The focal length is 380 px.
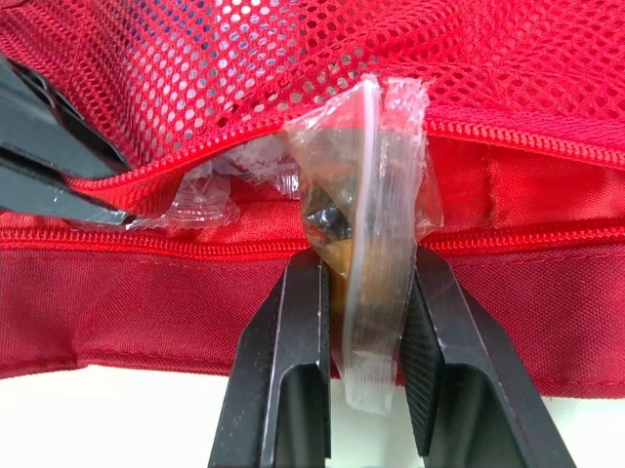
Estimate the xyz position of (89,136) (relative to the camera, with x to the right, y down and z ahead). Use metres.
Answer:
(-0.046, -0.019, 0.077)

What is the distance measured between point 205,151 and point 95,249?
54mm

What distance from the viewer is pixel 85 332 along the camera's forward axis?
111 millimetres

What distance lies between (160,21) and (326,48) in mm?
55

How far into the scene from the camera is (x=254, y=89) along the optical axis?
0.303ft

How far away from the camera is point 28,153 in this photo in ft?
0.24

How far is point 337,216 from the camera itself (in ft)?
0.24

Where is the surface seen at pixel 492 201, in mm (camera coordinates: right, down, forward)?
(45, -7, 96)

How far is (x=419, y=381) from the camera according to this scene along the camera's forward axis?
0.07m

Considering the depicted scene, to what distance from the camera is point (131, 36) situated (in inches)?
4.53

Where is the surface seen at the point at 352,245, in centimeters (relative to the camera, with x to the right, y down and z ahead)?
(0.7, 0.3, 7.0)

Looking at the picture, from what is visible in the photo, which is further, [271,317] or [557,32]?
[557,32]

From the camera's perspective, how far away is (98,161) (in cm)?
7.4

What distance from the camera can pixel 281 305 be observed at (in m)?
0.07

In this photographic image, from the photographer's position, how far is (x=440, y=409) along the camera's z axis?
6.3 centimetres

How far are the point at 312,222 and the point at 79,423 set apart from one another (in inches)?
3.91

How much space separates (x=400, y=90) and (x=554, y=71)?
0.05 metres

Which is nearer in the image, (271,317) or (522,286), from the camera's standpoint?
(271,317)

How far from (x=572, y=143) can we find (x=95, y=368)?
13.7 cm

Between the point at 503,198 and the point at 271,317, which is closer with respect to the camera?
the point at 271,317

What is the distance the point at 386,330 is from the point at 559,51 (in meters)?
0.08
